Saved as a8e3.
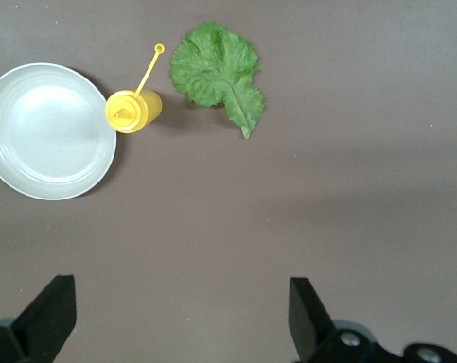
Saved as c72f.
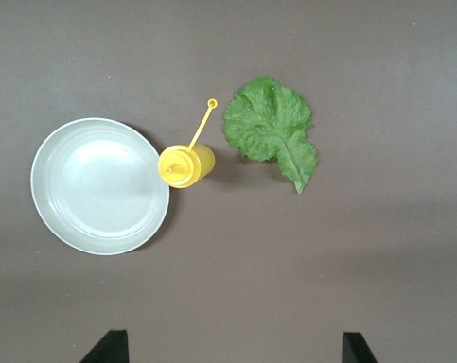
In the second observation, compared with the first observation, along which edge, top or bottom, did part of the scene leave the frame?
Bottom

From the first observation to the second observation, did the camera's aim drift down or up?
Up

